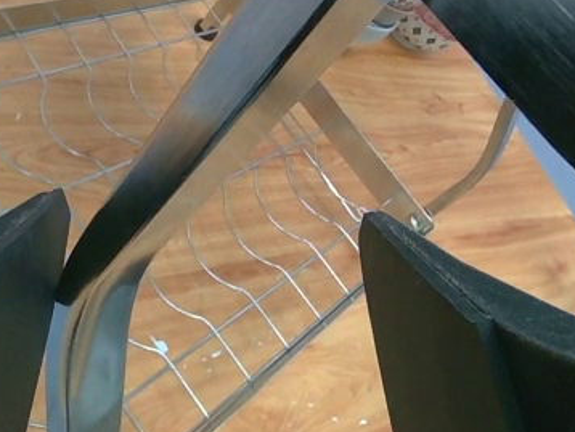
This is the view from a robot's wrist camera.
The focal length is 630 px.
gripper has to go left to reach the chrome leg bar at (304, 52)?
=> no
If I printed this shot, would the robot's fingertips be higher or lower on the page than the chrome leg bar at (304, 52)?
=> lower
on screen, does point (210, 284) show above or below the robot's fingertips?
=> below
